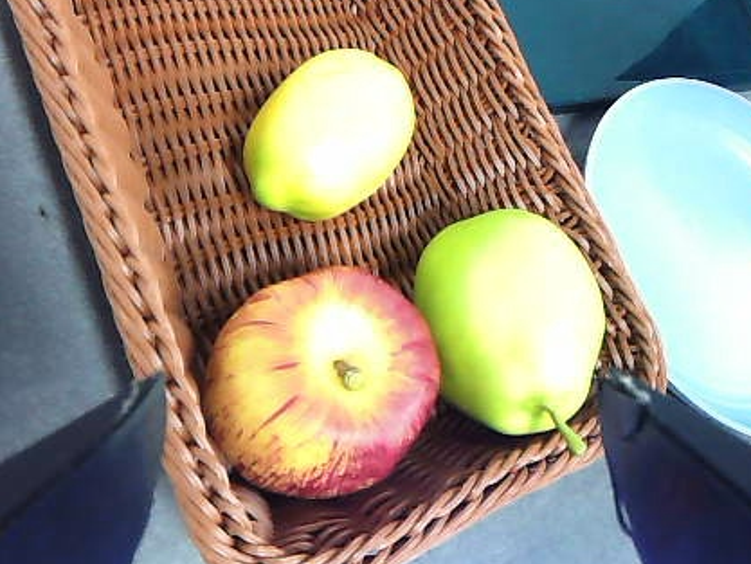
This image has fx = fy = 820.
[request] For moving the green pear to the lemon, state the direction in the image: up or down.
A. up
B. down
[reply] A
[request] Horizontal centring check: should the basket at (69, 71) move left or right, with the camera held still?
A. right
B. left
[reply] A
[request] With an aperture of 0.04m, is the gripper too narrow for the lemon?
A. Yes
B. No
[reply] A
